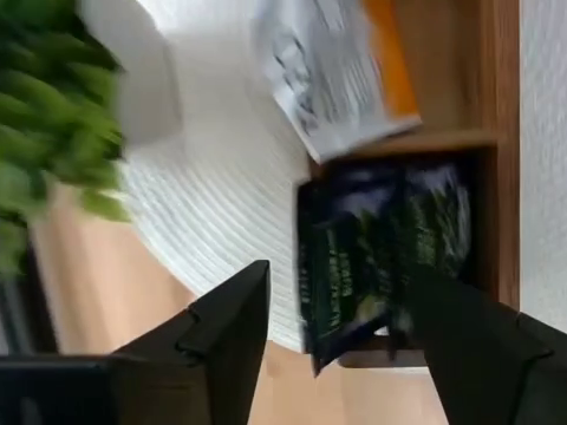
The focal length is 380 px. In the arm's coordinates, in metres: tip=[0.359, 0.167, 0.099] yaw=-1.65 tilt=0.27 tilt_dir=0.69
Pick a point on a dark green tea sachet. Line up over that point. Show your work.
Dark green tea sachet: at (380, 254)
Spot straight below the gripper: (357, 256)
Error right in the picture ≈ 0.008 m
Error up in the picture ≈ 0.000 m
Picture right, in the arm's axes = (cos(yaw), sin(yaw)) = (cos(-1.65), sin(-1.65)) = (-0.079, -0.997)
Picture up, in the arm's axes = (-sin(yaw), cos(yaw)) = (0.997, -0.079)
Move = error right × picture right + error up × picture up = 0.008 × (-0.079, -0.997) + 0.000 × (0.997, -0.079) = (-0.001, -0.008) m
Target = tip + move = (0.359, 0.167) + (-0.001, -0.008) = (0.358, 0.159) m
Distance to move = √((-0.001)² + (-0.008)²) = 0.008 m
Lined up already (within 0.02 m)? 0.008 < 0.02, so yes
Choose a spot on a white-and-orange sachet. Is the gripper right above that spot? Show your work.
White-and-orange sachet: at (334, 65)
Spot straight below the gripper: (357, 256)
Error right in the picture ≈ -0.009 m
Error up in the picture ≈ 0.067 m
Picture right, in the arm's axes = (cos(yaw), sin(yaw)) = (cos(-1.65), sin(-1.65)) = (-0.079, -0.997)
Picture up, in the arm's axes = (-sin(yaw), cos(yaw)) = (0.997, -0.079)
Move = error right × picture right + error up × picture up = -0.009 × (-0.079, -0.997) + 0.067 × (0.997, -0.079) = (0.068, 0.004) m
Target = tip + move = (0.359, 0.167) + (0.068, 0.004) = (0.427, 0.171) m
Distance to move = √(0.068² + 0.004²) = 0.068 m
Lined up (within 0.02 m)? 0.068 ≥ 0.02, so no
